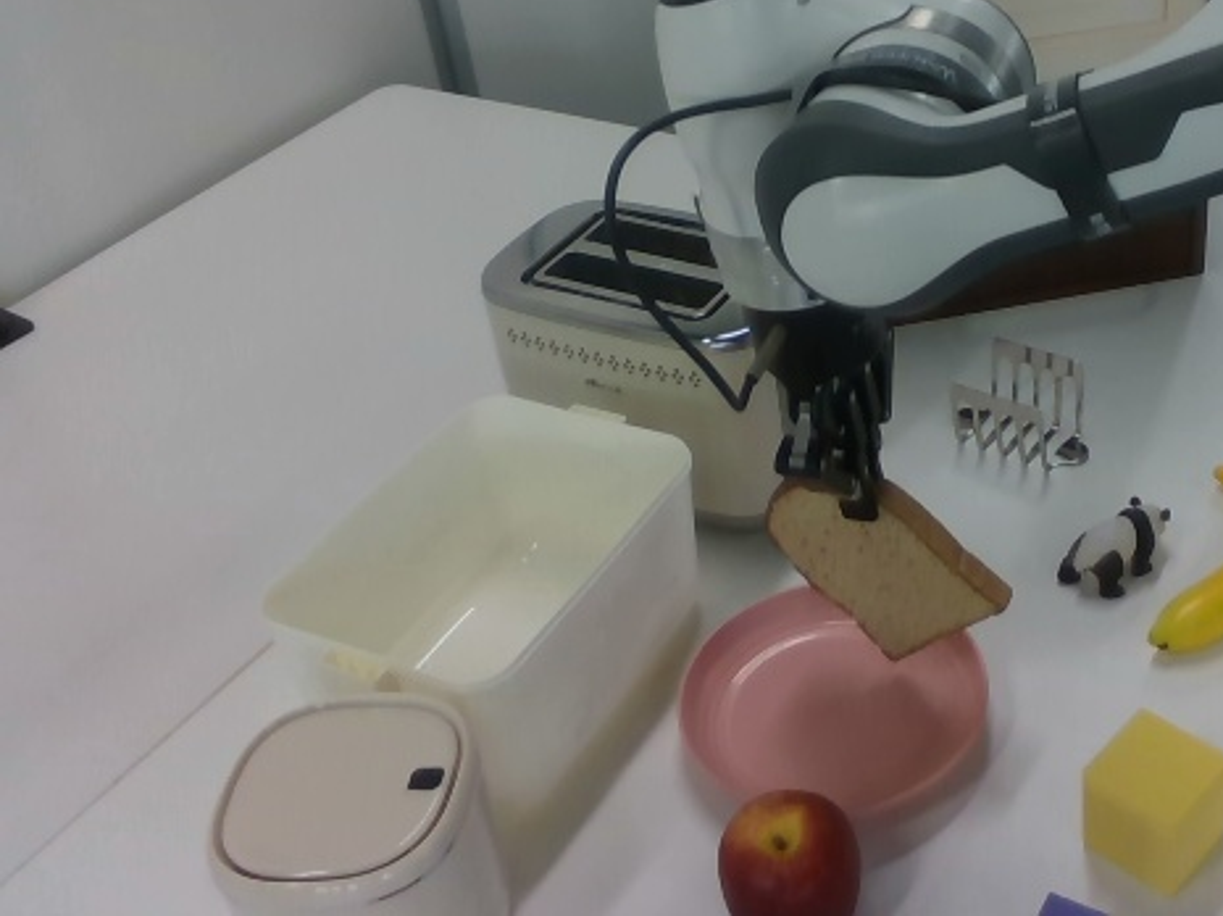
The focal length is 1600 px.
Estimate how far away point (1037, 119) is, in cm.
63.5
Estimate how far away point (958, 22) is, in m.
0.73
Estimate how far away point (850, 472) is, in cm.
90.8
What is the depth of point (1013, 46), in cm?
75.1
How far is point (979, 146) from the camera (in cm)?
64.3
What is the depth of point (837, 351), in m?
0.85
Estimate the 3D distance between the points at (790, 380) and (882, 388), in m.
0.10
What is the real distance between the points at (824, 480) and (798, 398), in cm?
4.8
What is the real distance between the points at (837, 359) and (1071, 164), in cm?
25.1
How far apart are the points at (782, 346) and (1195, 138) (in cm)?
29.8
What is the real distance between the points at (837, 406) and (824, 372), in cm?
3.7
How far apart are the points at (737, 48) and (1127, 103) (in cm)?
20.0
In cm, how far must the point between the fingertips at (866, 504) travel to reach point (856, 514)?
2.1
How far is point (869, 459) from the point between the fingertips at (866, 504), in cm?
3.4
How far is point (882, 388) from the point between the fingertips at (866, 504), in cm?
7.4
